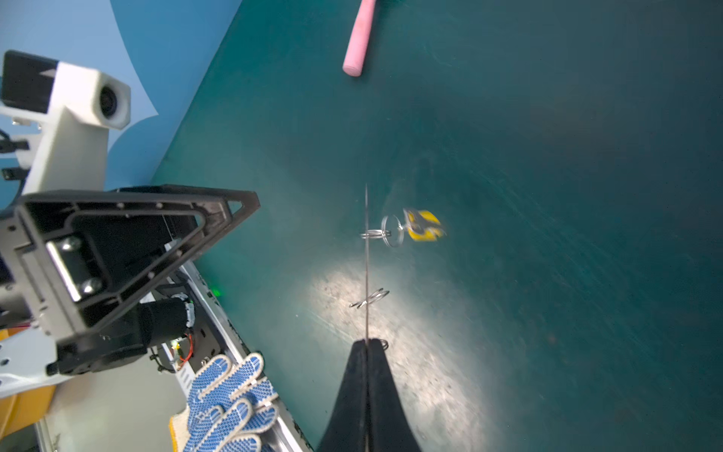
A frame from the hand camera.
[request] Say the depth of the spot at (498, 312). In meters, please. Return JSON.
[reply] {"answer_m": 0.254}
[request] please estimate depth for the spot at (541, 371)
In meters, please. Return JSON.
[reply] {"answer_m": 0.235}
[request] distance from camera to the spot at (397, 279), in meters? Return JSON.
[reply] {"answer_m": 0.298}
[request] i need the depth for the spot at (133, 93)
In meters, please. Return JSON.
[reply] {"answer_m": 0.465}
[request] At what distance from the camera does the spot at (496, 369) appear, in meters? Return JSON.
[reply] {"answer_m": 0.249}
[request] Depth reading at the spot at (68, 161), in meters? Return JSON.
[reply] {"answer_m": 0.136}
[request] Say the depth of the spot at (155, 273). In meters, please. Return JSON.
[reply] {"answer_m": 0.128}
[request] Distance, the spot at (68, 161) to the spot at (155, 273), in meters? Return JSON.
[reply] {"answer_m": 0.077}
